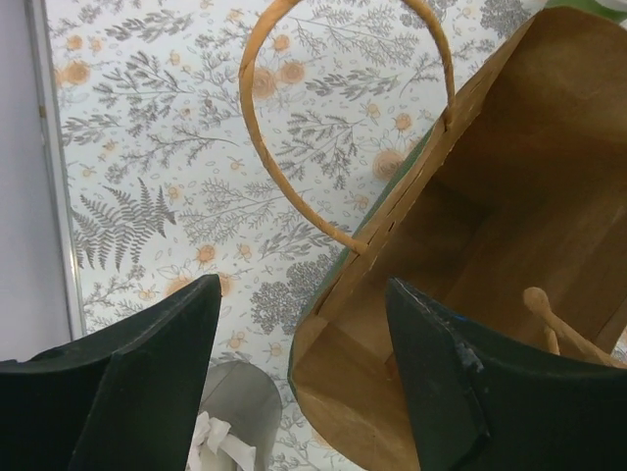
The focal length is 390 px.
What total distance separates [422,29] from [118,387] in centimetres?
50.3

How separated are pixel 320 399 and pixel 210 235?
29.7cm

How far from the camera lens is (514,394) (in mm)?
57

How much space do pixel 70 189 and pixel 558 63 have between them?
485 millimetres

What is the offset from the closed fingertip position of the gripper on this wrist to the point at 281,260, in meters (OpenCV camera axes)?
(-0.026, 0.006, 0.290)

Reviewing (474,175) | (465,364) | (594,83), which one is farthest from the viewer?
(474,175)

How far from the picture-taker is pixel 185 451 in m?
0.109

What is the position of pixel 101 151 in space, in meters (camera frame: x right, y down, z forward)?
(-0.243, -0.104, 0.453)

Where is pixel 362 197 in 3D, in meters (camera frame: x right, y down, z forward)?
(0.066, -0.047, 0.442)

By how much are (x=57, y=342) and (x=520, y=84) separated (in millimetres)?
528

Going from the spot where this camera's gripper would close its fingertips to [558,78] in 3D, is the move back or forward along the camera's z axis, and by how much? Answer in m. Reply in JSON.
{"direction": "forward", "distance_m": 0.063}

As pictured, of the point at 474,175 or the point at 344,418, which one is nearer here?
the point at 344,418

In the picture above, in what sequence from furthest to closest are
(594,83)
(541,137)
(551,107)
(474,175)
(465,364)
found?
(474,175), (541,137), (551,107), (594,83), (465,364)

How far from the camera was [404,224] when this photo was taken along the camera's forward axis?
428 mm

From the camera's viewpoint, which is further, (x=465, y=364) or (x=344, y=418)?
(x=344, y=418)

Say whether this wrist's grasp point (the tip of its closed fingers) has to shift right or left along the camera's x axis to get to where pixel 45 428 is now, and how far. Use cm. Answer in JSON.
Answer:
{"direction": "left", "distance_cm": 3.6}

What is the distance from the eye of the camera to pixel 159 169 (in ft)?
1.475

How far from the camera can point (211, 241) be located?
1.452 feet

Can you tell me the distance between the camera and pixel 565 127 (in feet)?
0.770

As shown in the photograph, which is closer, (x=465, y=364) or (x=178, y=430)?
(x=465, y=364)

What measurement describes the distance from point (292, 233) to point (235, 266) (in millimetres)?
75

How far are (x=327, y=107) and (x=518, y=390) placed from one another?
431 millimetres

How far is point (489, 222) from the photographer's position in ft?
1.346

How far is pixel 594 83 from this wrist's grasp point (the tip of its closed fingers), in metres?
0.193

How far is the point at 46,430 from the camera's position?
55mm

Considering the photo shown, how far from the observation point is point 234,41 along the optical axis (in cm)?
45.8

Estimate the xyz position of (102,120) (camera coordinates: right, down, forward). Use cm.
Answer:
(-24.3, -14.2, 45.6)
